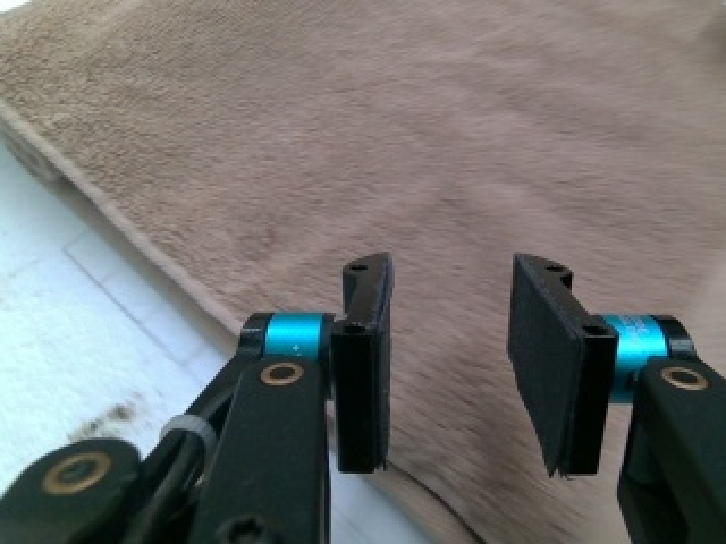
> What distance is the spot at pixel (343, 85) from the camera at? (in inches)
8.7 inches
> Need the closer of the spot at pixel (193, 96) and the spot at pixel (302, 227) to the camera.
the spot at pixel (302, 227)
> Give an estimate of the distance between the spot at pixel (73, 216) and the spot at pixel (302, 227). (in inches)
3.5 inches
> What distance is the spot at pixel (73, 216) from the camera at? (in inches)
7.7 inches
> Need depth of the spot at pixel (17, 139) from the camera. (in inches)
7.9 inches
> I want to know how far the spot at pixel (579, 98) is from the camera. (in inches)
8.3 inches
